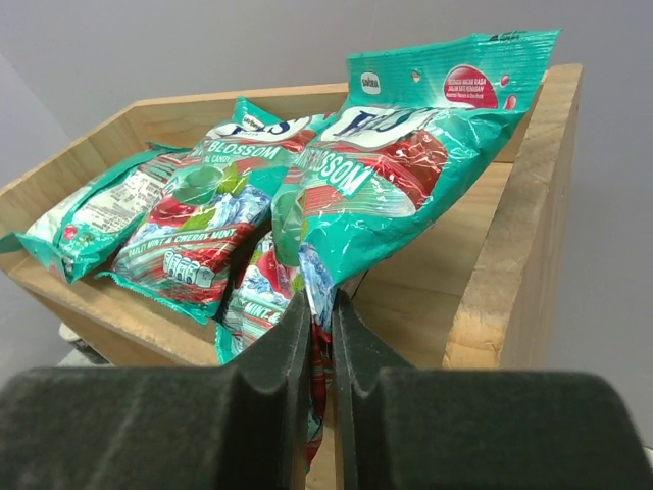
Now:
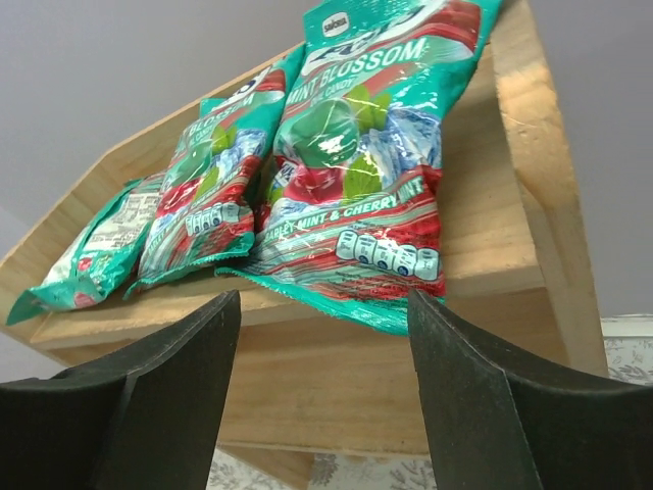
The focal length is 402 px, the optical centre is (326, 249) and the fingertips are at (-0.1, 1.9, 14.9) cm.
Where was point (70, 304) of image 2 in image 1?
[46, 267]
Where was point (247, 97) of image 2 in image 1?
[272, 147]
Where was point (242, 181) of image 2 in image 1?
[227, 249]
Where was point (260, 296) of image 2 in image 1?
[207, 356]
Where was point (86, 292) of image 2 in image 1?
[57, 267]
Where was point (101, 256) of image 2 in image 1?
[84, 234]
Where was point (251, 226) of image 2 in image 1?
[221, 293]
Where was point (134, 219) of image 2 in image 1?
[130, 201]
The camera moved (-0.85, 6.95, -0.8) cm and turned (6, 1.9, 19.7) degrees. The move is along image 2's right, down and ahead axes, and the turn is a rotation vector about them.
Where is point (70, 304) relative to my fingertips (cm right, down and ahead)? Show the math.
In image 1: (46, 267)
Lens distortion: small
Without the rotation = (46, 267) rotated by (-6, -1.9, -19.7) degrees = (50, 410)
Parallax in y = 410 − 304 = 106 px
Pixels from centre = 410 − 249 = 161 px
Depth = (focal length × move down − pixels from centre × move ahead) ÷ parallax = (402 × 6.95 − 161 × (-0.8)) ÷ 106 = (2793.9 − (-128.8)) ÷ 106 = 2922.7 ÷ 106 = 27.6 cm
Right of the camera ≈ -17.8 cm
Down from the camera ≈ 3.8 cm
Offset = (right, down, depth) − fingertips = (-17.8, 3.8, 27.6) − (-0.1, 1.9, 14.9) = (-17.7, 1.9, 12.7) cm
Would closing now pinch that exact spot? no
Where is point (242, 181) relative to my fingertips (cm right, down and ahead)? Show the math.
In image 1: (227, 249)
Lens distortion: small
Without the rotation = (227, 249) rotated by (-6, -1.9, -19.7) degrees = (225, 327)
Parallax in y = 327 − 181 = 146 px
Pixels from centre = 327 − 249 = 78 px
Depth = (focal length × move down − pixels from centre × move ahead) ÷ parallax = (402 × 6.95 − 78 × (-0.8)) ÷ 146 = (2793.9 − (-62.4)) ÷ 146 = 2856.3 ÷ 146 = 19.6 cm
Right of the camera = (x − centre x) × depth ÷ focal length = (242 − 326) × 19.6 ÷ 402 = -4.1 cm
Down from the camera = (y − centre y) × depth ÷ focal length = (181 − 249) × 19.6 ÷ 402 = -3.3 cm
Offset = (right, down, depth) − fingertips = (-4.1, -3.3, 19.6) − (-0.1, 1.9, 14.9) = (-4.0, -5.2, 4.7) cm
Would closing now pinch that exact spot? no
